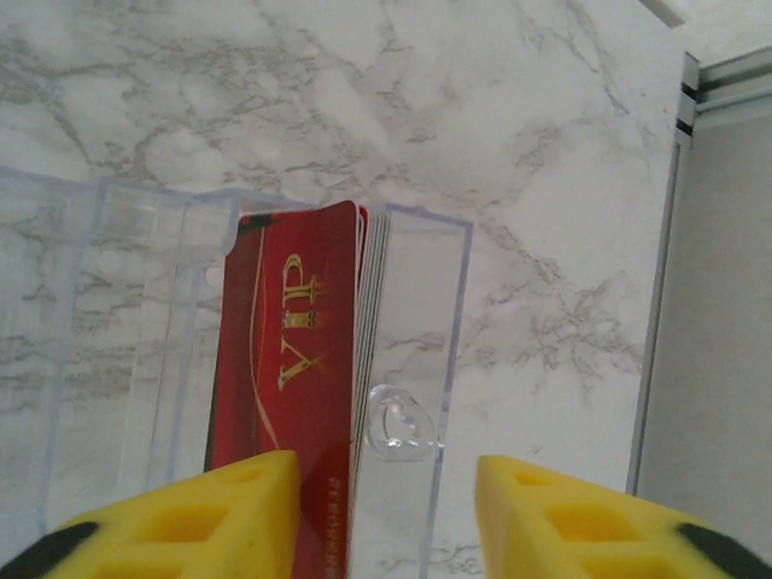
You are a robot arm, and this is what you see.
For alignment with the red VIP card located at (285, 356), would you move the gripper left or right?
Left, that's it.
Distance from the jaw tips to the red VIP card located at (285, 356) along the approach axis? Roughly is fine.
2 cm more.
